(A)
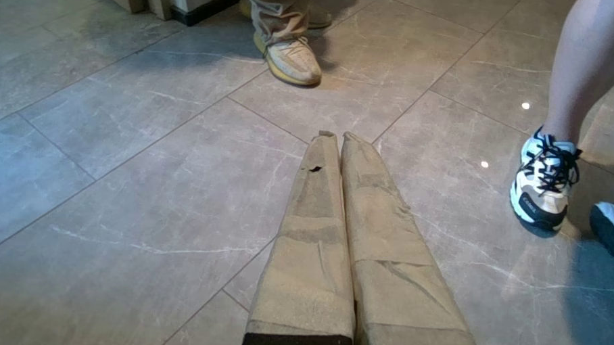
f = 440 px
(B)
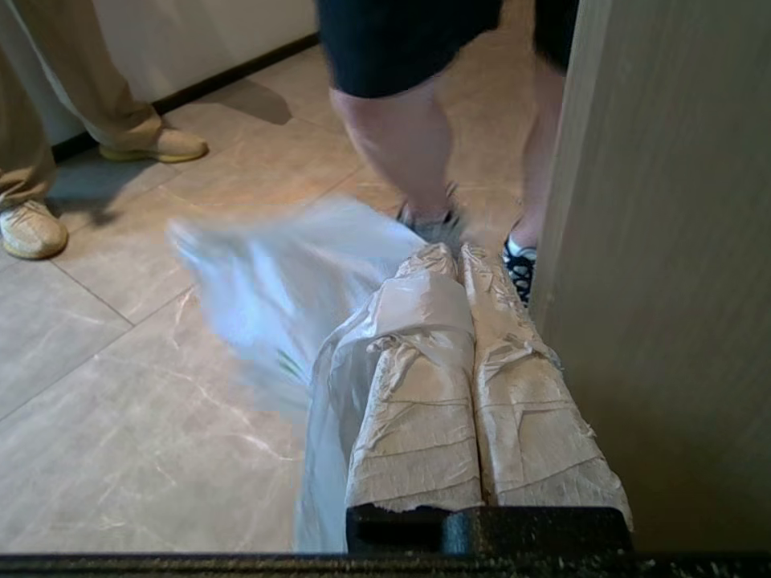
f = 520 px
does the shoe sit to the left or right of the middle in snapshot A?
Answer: Right
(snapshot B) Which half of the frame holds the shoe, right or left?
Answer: Left
